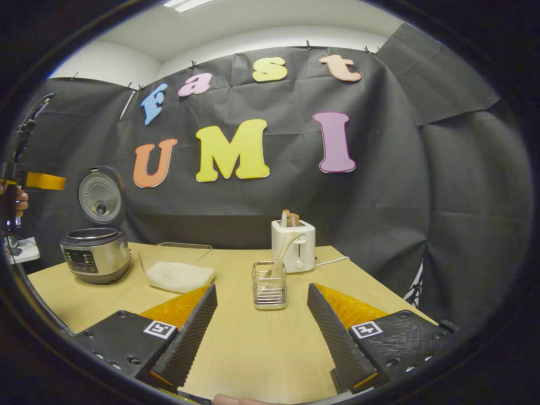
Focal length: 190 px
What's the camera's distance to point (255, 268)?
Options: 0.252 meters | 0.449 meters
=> 0.449 meters
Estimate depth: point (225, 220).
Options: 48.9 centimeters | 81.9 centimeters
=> 81.9 centimeters
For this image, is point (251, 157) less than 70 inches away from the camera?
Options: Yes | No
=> Yes
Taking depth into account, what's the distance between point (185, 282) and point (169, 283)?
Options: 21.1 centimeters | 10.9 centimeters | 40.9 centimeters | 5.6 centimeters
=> 5.6 centimeters
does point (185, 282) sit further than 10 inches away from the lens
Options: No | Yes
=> Yes
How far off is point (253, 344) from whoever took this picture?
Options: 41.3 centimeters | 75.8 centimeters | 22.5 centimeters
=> 22.5 centimeters
